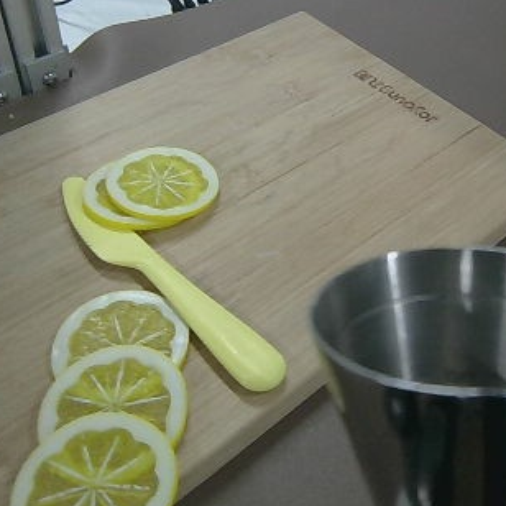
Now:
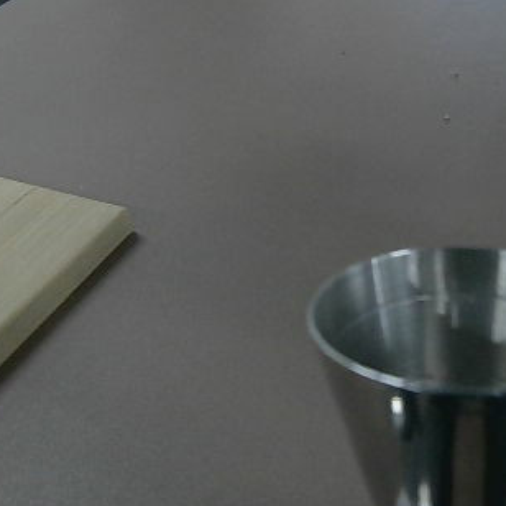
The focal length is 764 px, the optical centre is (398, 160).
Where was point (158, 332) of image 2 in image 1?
out of view
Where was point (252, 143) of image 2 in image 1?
out of view
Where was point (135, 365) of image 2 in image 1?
out of view
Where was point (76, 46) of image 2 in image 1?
out of view
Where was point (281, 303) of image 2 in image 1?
out of view
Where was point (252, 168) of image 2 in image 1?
out of view
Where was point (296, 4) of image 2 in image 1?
out of view
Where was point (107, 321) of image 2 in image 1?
out of view
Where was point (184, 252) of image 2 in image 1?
out of view
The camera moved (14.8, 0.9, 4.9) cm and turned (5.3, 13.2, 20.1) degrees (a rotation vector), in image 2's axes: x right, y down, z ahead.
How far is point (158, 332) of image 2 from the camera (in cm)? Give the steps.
Same point in image 1: out of view, so can't triangulate
Estimated depth ≈ 36.8 cm
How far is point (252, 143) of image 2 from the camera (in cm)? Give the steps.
Same point in image 1: out of view, so can't triangulate
Estimated depth ≈ 49.9 cm
